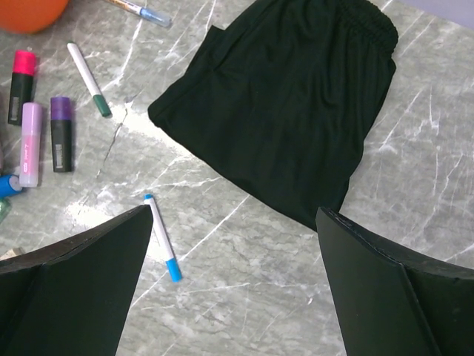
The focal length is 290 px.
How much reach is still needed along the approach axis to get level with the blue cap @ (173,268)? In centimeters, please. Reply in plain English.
In the pointing direction, the distance still to close between the jaws and the blue cap @ (173,268) is 7.2 cm.
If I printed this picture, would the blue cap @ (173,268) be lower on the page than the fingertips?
Yes.
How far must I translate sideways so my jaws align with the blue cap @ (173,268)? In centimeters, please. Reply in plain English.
Lining my fingers up with the blue cap @ (173,268) takes a sideways move of 8.7 cm to the left.
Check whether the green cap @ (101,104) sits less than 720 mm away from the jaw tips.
Yes
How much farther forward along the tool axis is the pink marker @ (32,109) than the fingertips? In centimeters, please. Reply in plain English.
Along the tool axis, the pink marker @ (32,109) sits beyond the tool tip by 24.5 cm.
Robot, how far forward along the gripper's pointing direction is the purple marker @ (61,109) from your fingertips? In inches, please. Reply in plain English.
In the pointing direction, the distance still to close between the jaws and the purple marker @ (61,109) is 9.7 in.
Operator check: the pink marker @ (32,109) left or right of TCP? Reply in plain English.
From the hand's current position, the pink marker @ (32,109) is to the left.
